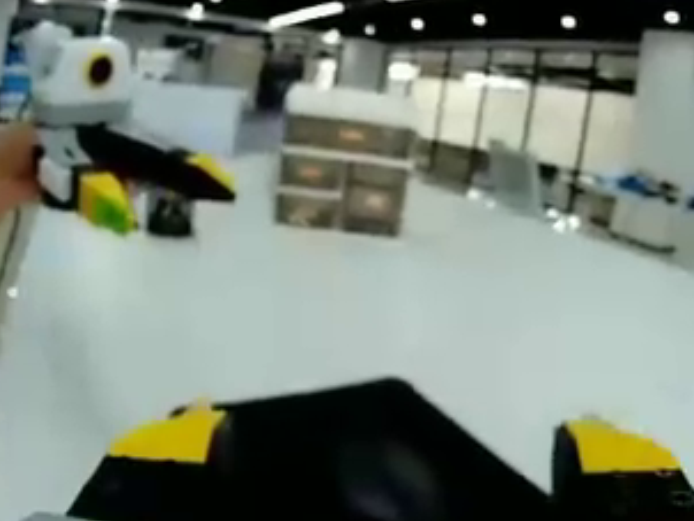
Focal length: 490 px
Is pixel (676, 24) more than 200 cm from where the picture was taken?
Yes.
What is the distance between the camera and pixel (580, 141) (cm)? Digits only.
500.4
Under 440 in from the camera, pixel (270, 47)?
Yes.
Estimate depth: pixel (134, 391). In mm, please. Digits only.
347
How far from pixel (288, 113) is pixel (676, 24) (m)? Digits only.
5.011
